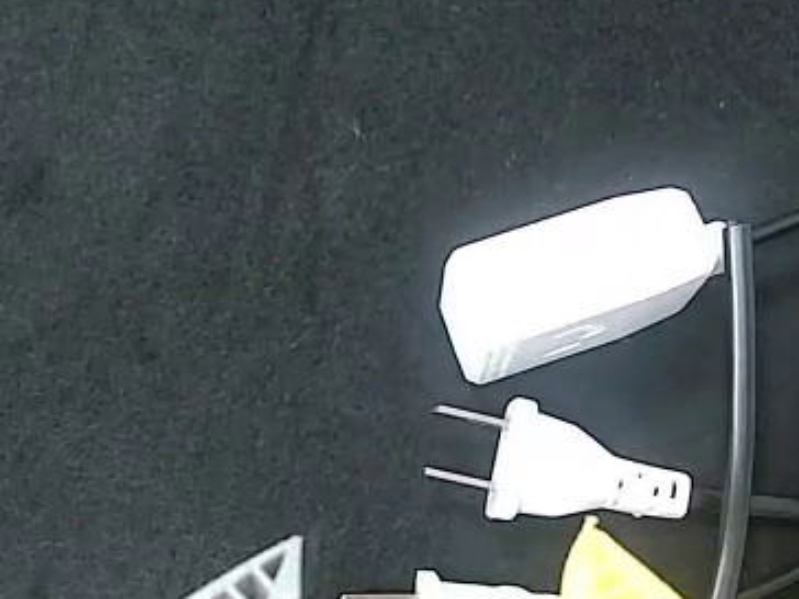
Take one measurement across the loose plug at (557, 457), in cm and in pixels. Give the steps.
Real size ≈ 1.9 cm
Edges: (557, 420), (557, 516)
Apparent size = 516 − 420 = 96 px
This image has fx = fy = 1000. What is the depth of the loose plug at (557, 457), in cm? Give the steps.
Distance = focal length × real size / apparent size = 1000 × 1.9 / 96 = 19.8 cm
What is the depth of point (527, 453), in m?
0.193
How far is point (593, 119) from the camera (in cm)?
22.1
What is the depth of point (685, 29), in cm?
22.5
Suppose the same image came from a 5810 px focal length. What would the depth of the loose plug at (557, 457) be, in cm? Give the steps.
Distance = focal length × real size / apparent size = 5810 × 1.9 / 96 = 115.0 cm
